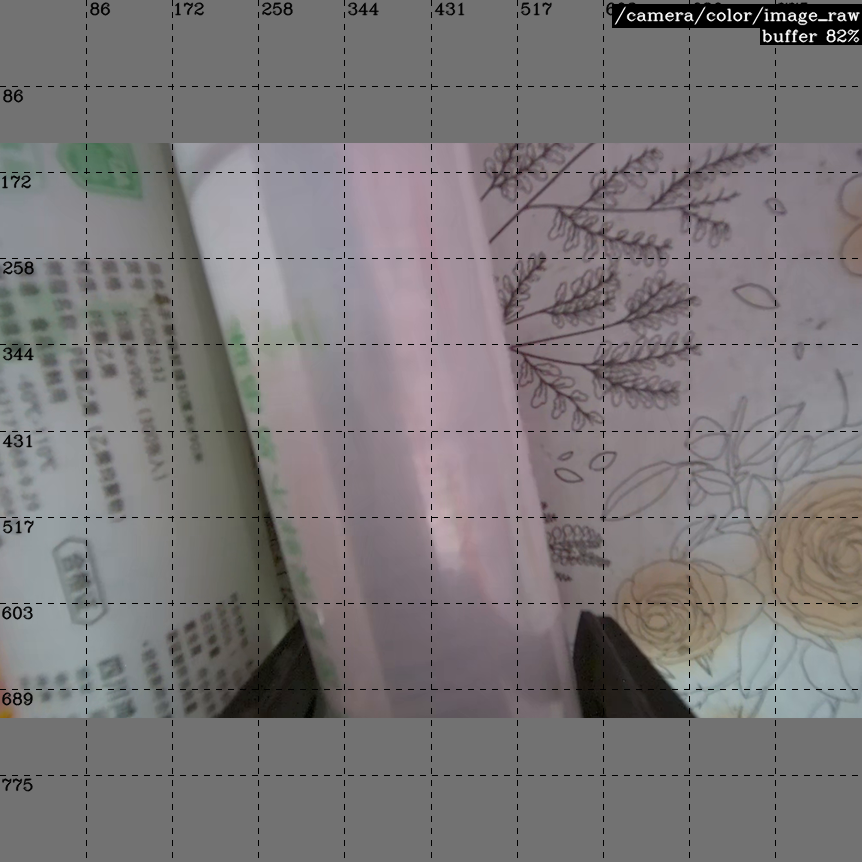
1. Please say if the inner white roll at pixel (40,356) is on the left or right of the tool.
Left
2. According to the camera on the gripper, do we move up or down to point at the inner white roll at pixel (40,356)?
Up
